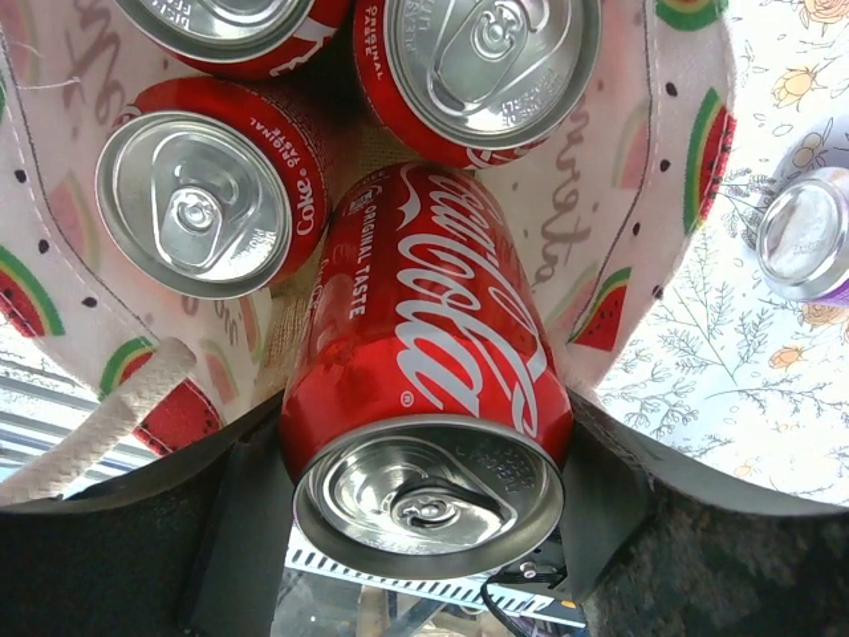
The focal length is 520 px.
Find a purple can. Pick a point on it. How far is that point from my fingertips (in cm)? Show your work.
Where the fingertips would meet: at (426, 389), depth ≈ 14.9 cm
Purple can: at (803, 232), depth ≈ 24.8 cm
Ahead = object depth - fingertip depth = 24.8 - 14.9 = 9.9 cm
Right of the fingertips ≈ 18.2 cm
Down from the fingertips ≈ -6.3 cm
Distance = √(ahead² + right² + down²) = √(9.9² + 18.2² + (-6.3)²) = 21.7 cm
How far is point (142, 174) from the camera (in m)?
0.14
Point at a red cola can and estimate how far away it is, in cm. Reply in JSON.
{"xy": [426, 424], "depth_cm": 8.8}
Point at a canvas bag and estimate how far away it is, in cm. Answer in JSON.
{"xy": [605, 205], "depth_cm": 16.0}
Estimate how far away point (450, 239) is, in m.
0.12
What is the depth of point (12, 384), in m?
0.31
